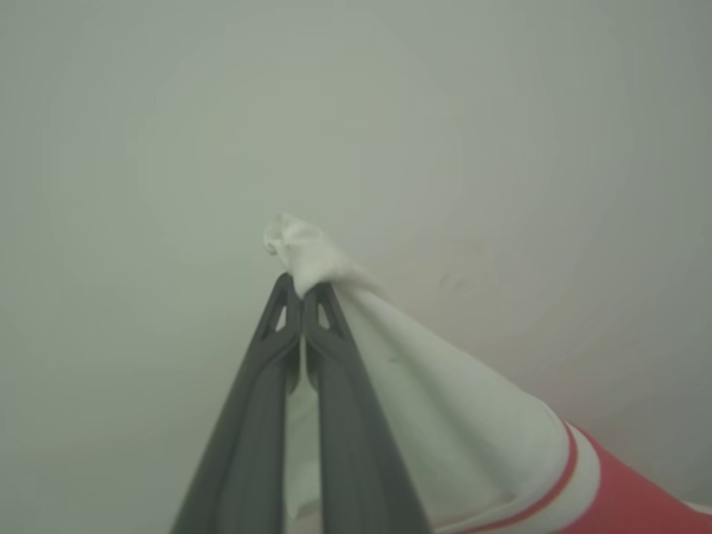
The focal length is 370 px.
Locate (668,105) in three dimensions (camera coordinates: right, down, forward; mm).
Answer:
(223, -115, 269)

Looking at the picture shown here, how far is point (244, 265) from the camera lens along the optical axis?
0.24 m

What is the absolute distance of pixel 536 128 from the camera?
0.26m

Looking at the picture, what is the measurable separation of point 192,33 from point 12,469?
349 millimetres

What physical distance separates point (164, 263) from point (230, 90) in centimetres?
11.9

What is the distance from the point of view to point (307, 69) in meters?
0.22

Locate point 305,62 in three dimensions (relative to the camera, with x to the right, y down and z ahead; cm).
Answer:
(-3.0, -12.5, 21.6)

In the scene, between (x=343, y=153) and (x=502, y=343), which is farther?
(x=502, y=343)

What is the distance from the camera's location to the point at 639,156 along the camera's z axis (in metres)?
0.28

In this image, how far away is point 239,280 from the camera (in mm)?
245

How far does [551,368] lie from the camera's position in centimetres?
30.8

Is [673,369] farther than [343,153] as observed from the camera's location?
Yes

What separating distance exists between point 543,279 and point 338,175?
173mm

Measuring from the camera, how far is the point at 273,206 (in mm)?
236

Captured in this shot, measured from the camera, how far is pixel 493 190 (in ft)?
0.85

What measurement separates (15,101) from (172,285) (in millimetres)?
146

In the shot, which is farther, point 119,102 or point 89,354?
point 89,354
